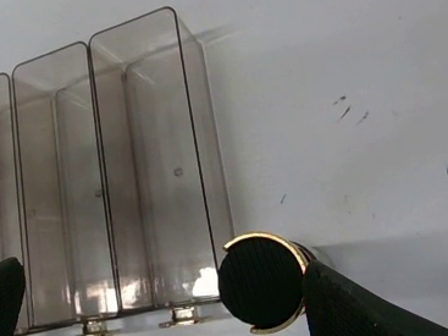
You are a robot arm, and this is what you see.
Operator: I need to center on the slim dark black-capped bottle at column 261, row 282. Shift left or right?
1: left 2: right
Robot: 2
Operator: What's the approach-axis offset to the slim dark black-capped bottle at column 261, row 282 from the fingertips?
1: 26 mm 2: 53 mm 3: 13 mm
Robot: 1
